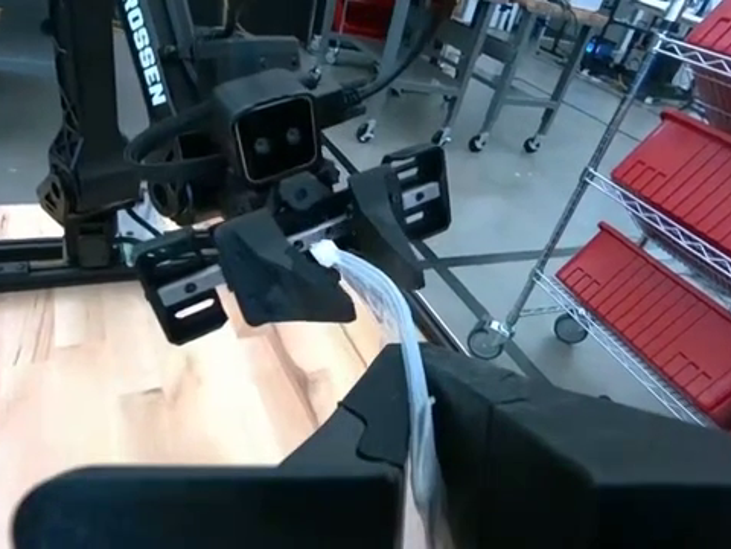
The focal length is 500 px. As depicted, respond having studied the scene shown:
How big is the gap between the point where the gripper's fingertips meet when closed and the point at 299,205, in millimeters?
178

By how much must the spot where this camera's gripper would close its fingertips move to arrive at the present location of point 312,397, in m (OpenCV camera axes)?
(-0.063, 0.107, 0.399)

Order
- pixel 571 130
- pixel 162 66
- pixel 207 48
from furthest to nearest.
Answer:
pixel 571 130
pixel 162 66
pixel 207 48

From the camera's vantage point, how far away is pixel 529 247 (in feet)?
8.068

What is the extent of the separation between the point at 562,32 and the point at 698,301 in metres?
3.453

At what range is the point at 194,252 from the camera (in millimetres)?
248

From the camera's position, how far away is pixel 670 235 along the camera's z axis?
112.8 cm

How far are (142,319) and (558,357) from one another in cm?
160.1

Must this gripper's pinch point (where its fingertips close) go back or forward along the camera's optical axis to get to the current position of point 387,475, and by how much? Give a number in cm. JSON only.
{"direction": "back", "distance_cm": 7.2}

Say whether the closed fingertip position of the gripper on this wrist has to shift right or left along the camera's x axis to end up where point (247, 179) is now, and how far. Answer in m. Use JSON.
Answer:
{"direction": "left", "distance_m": 0.073}

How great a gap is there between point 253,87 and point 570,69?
12.552 feet

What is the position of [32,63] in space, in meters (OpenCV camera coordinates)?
(-1.529, -0.969, 2.224)

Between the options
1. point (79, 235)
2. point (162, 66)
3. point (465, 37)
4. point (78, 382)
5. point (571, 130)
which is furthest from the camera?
point (571, 130)

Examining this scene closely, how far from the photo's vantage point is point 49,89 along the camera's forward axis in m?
2.686

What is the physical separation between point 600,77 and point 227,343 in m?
6.006

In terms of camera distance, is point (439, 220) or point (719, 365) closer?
point (439, 220)

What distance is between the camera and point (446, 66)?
361.3cm

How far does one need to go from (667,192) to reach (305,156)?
1.167 m

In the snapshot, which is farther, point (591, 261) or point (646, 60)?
point (591, 261)

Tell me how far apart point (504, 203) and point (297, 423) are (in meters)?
2.574

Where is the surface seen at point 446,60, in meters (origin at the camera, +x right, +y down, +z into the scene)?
(0.582, -1.534, 3.546)

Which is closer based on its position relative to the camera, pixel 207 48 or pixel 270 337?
pixel 207 48

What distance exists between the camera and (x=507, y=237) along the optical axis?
2.506 metres

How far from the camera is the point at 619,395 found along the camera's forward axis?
170.8 cm

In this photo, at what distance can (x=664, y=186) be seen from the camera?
46.32 inches

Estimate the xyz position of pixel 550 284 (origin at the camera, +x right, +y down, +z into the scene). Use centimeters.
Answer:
(55.7, 3.0, 149.7)

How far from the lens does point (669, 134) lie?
3.986ft
